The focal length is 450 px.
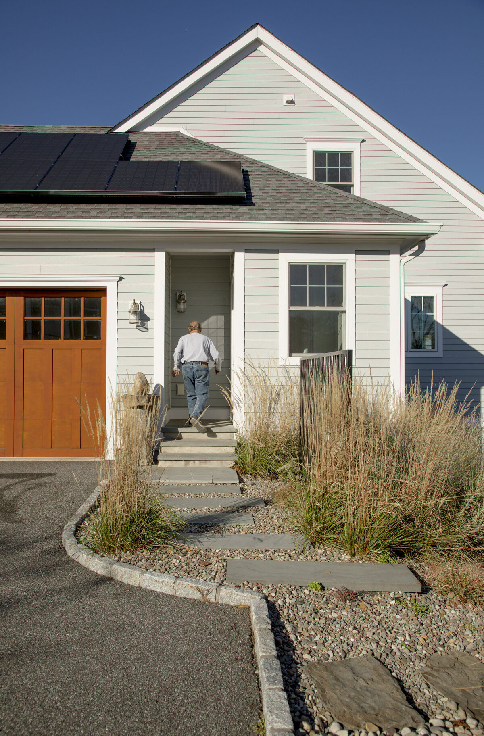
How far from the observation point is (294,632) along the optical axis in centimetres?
240

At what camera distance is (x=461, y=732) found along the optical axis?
180cm

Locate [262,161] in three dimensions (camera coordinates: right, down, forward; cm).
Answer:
(44, -441, 970)

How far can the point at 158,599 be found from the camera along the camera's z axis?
2.74m

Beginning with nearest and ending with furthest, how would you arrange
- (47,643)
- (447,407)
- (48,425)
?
1. (47,643)
2. (447,407)
3. (48,425)

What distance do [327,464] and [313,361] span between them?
1870 mm

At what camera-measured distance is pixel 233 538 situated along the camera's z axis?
3504 mm

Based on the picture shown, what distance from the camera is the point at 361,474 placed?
3.27 meters

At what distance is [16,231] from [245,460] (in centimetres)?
436

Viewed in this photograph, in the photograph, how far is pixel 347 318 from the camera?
6.71m

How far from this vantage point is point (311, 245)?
6.66 m

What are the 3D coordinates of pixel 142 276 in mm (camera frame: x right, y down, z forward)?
(-1423, -1310, 6492)

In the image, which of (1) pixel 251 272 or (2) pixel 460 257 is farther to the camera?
(2) pixel 460 257

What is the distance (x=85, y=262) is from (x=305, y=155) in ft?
18.9

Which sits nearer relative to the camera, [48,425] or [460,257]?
[48,425]

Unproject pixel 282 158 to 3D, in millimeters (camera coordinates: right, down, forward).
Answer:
(879, -4501, 9734)

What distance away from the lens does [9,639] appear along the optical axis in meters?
2.34

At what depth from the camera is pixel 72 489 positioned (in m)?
4.88

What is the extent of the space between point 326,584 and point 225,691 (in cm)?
105

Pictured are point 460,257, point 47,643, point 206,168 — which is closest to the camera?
point 47,643

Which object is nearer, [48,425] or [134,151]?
[48,425]

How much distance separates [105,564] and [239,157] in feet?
24.8

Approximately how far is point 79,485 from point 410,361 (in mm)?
7425
